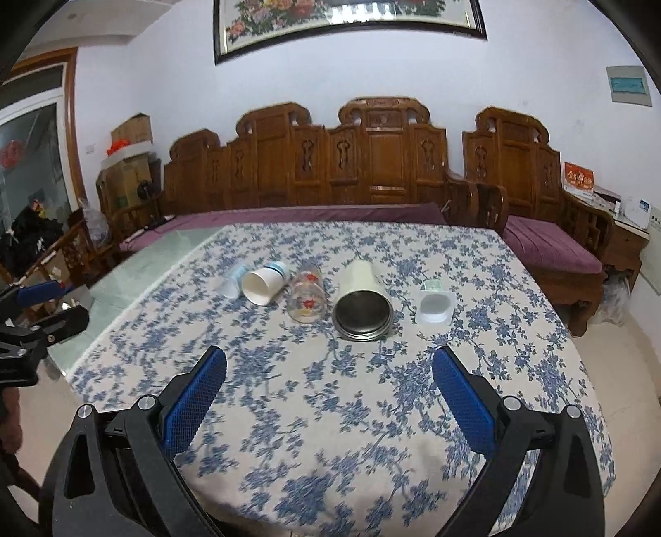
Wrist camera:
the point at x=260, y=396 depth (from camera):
0.31 m
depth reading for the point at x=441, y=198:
1.28 m
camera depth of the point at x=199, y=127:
1.51 m
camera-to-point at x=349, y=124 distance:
1.29 m
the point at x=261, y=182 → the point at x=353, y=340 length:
1.44 m
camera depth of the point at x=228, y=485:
0.19 m
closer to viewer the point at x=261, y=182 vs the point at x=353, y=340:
The point at x=353, y=340
